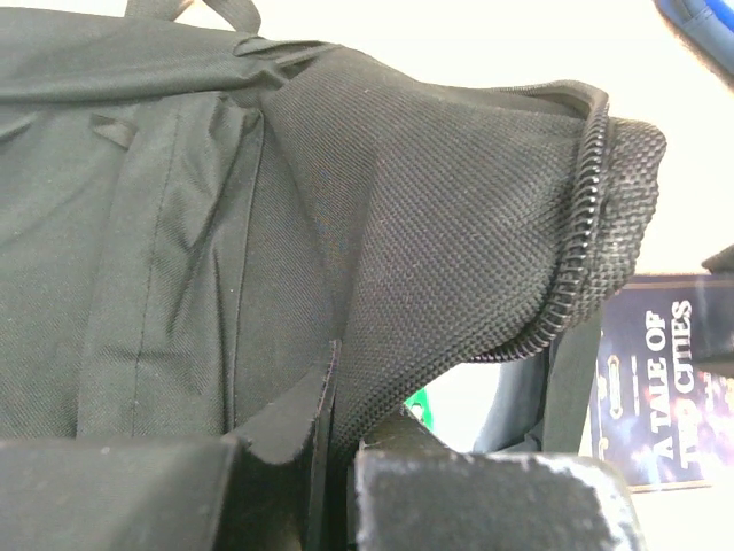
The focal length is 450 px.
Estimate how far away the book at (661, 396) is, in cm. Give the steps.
True span ≈ 13.9 cm
Edges: (661, 277), (661, 489)
Span in pixels = 489 - 277 = 212 px
Depth = focal length · true span / span in pixels = 450 · 13.9 / 212 = 29.5 cm
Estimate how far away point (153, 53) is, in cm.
27.3
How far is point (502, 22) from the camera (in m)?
0.329
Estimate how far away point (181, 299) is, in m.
0.262
